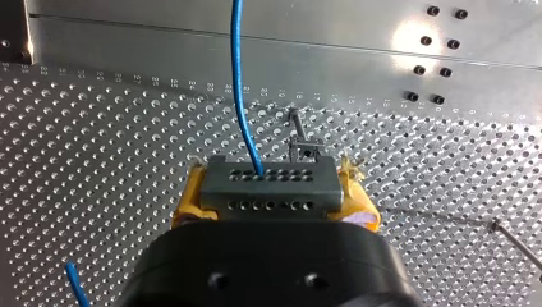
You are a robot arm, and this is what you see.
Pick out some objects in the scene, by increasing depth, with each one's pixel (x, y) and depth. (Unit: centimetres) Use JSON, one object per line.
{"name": "metal post", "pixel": [294, 114], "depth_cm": 43.6}
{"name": "metal post", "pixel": [496, 225], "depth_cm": 49.7}

